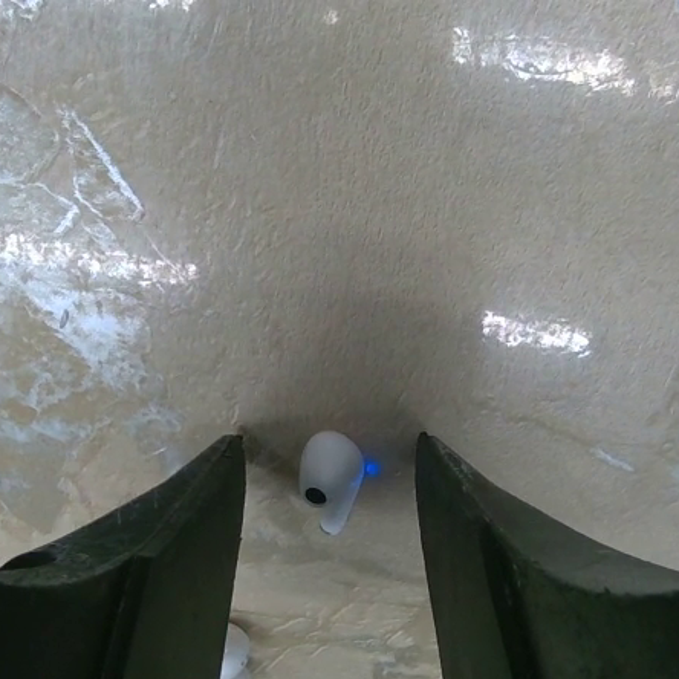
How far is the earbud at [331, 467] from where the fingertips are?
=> 5 mm
